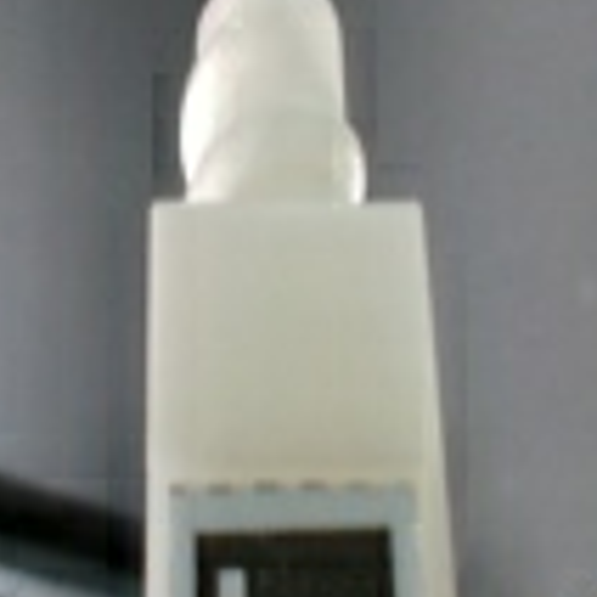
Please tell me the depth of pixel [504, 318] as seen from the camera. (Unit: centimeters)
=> 35.5 centimeters
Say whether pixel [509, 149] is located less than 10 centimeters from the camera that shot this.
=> no
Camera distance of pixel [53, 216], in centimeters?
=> 32.2 centimeters
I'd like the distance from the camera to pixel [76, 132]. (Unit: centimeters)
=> 30.2 centimeters
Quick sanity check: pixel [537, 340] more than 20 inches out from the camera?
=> no
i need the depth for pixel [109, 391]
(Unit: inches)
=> 14.8 inches
